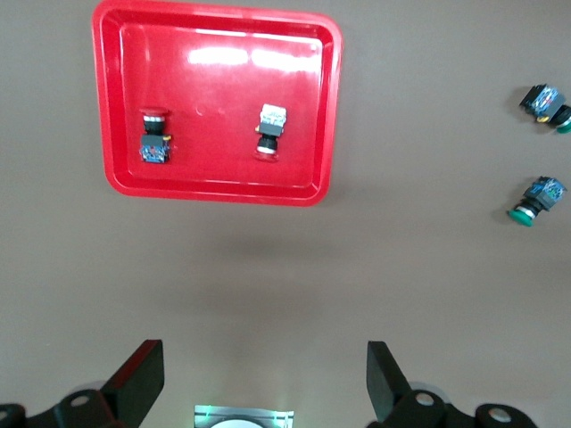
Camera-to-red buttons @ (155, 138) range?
~19.4in.
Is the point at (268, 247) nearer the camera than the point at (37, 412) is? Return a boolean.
True
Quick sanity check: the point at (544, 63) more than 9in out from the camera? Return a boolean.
True
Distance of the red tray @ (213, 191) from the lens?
~20.7in.
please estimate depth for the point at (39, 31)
~18.8in.
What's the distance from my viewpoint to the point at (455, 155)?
~21.1in.
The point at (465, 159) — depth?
~21.2in.
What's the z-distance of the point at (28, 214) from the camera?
~21.8in.
